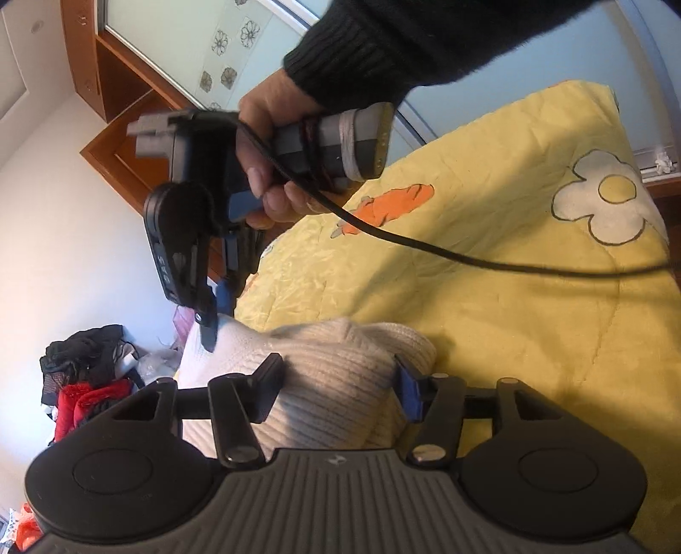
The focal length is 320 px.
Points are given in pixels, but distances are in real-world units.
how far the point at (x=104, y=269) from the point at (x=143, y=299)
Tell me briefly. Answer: About 40.5 cm.
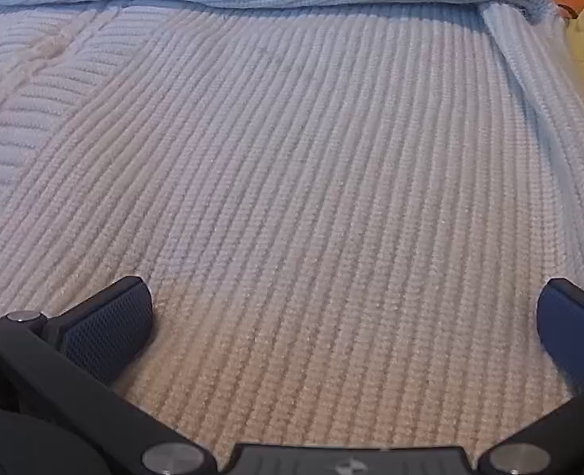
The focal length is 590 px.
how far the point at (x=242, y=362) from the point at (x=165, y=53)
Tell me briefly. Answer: About 15.0 cm.
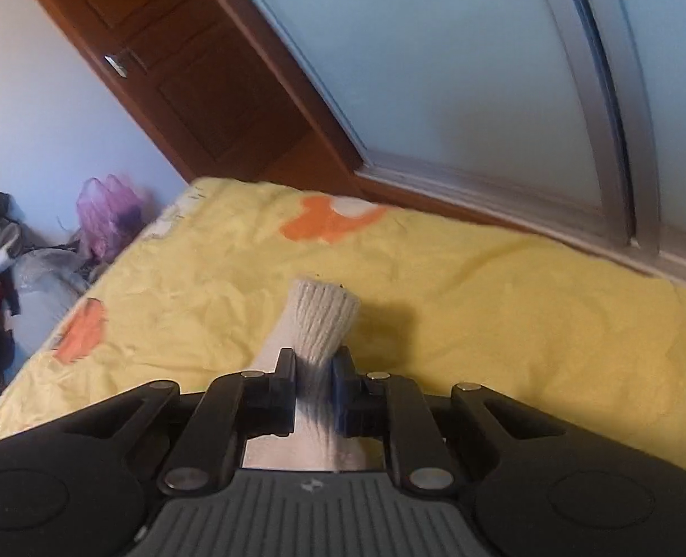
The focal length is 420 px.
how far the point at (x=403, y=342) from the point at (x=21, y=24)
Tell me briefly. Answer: About 234.4 cm.
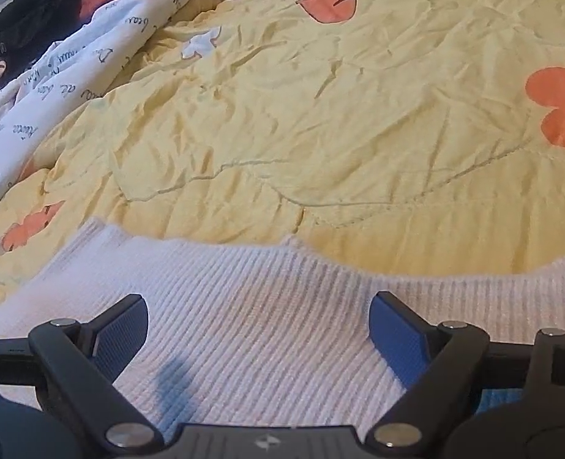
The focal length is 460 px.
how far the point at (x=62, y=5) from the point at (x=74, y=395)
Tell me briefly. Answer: About 106.9 cm.
